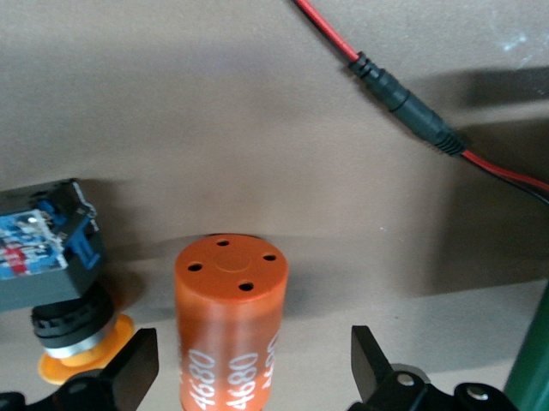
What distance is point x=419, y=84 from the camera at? Maybe 130 millimetres.
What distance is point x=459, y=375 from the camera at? Maybe 224 millimetres.
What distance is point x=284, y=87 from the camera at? Maybe 125 millimetres.
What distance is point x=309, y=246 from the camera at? Maybe 161 millimetres.
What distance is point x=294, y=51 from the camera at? Maybe 119 millimetres.
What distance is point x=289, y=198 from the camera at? Maybe 147 millimetres.
